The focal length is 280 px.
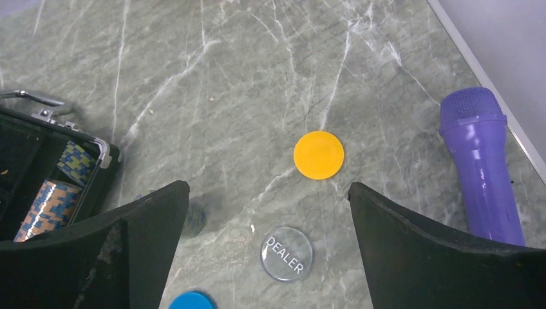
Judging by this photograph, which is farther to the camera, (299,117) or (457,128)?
(299,117)

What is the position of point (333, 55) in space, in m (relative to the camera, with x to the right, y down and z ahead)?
(0.062, -0.110, 0.312)

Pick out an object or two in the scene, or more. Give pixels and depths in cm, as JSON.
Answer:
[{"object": "purple tube", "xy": [480, 161], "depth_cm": 22.1}]

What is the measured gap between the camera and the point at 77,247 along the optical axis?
0.069 meters

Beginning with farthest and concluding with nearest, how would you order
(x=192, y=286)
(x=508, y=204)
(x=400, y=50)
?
(x=400, y=50), (x=192, y=286), (x=508, y=204)

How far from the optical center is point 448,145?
0.795 feet

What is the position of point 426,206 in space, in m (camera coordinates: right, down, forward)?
(0.136, 0.049, 0.254)

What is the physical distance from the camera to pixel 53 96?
367 millimetres

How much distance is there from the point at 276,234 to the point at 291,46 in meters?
0.209

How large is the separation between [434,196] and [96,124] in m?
0.385

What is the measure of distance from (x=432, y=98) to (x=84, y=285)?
1.004ft

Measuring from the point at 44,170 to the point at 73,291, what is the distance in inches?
13.29

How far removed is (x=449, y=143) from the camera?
9.49 inches

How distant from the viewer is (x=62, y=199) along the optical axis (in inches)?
10.84

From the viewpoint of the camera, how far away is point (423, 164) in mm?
264

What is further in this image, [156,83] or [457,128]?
[156,83]

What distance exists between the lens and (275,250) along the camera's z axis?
0.868 feet

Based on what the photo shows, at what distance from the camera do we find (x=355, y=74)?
30.1cm
